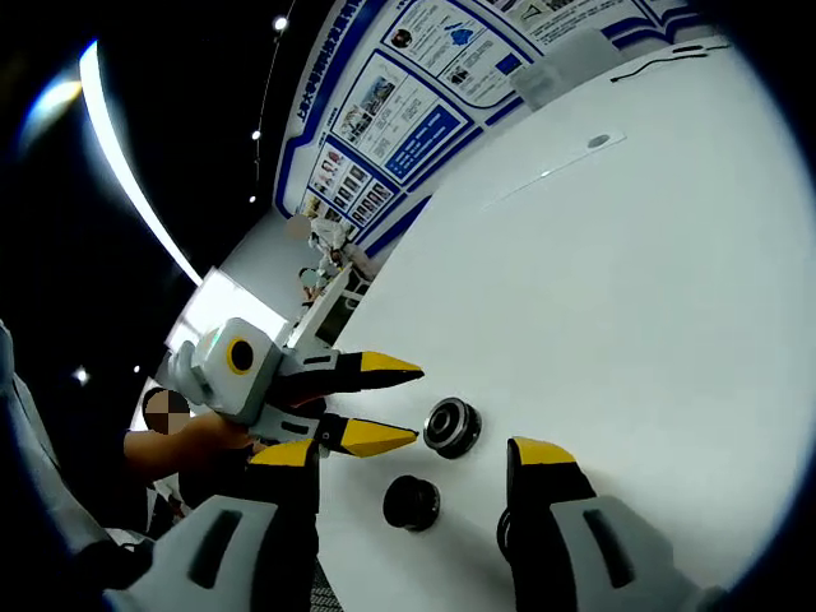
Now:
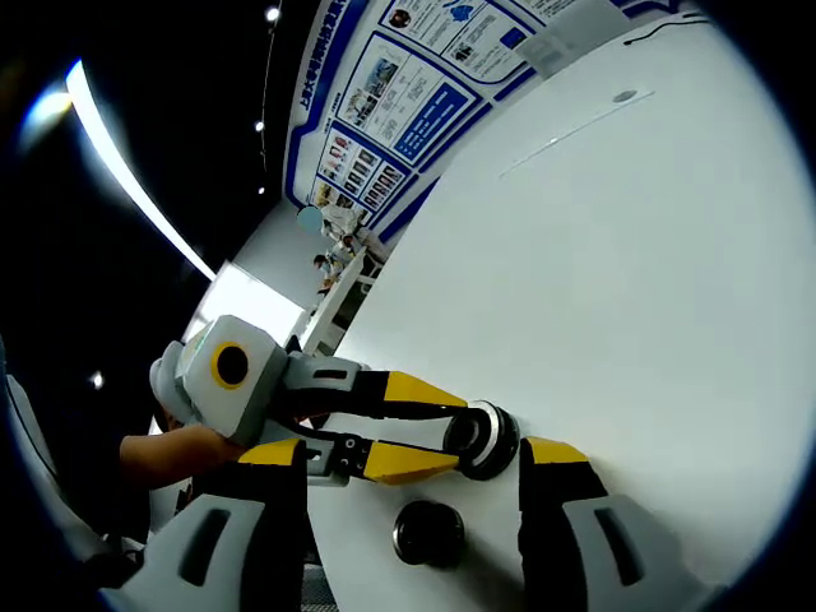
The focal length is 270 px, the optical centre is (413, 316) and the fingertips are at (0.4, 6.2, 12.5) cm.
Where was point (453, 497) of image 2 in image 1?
[431, 474]
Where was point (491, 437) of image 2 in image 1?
[458, 425]
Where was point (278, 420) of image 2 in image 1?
[275, 405]
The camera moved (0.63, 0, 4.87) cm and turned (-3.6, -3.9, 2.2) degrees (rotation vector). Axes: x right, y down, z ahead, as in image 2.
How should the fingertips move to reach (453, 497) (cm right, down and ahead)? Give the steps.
Match in image 1: (431, 474)
Lens distortion: too large to triangulate
Depth by eye: about 13.2 cm
Right of the camera: about 2.3 cm
Down from the camera: about 10.7 cm
From the fingertips = (right, down, depth) - fingertips = (2.3, 10.7, 13.2) - (0.4, 6.2, 12.5) = (1.9, 4.5, 0.7) cm
Between the fingers? no
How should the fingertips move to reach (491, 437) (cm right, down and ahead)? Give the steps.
Match in image 1: (458, 425)
Lens distortion: too large to triangulate
Depth by eye: about 11.8 cm
Right of the camera: about 3.8 cm
Down from the camera: about 5.9 cm
From the fingertips = (right, down, depth) - fingertips = (3.8, 5.9, 11.8) - (0.4, 6.2, 12.5) = (3.4, -0.3, -0.7) cm
Between the fingers? maybe
